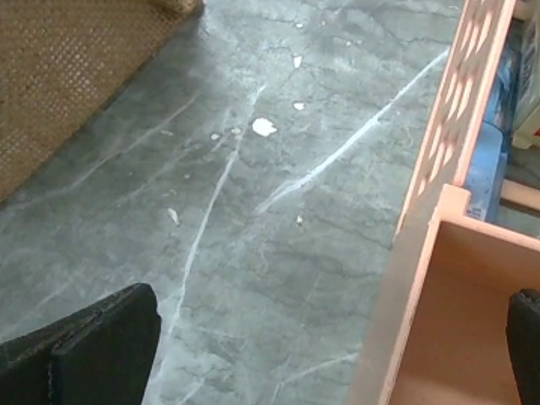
| shallower of the point at 394,48 and the point at 3,95 | point at 3,95 |
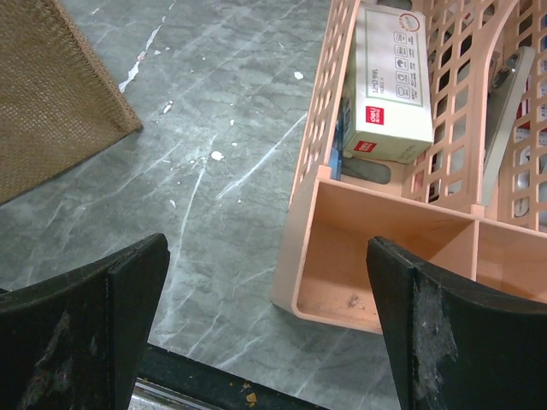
| shallower of the point at 214,248 and the point at 35,392 | point at 35,392 |
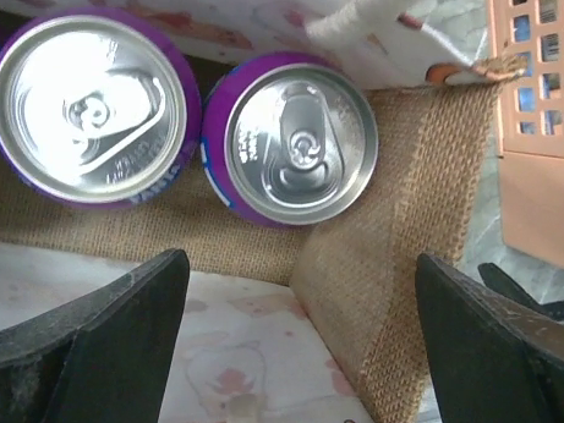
| shallower of the point at 144,360 and the point at 171,169 | point at 144,360 |
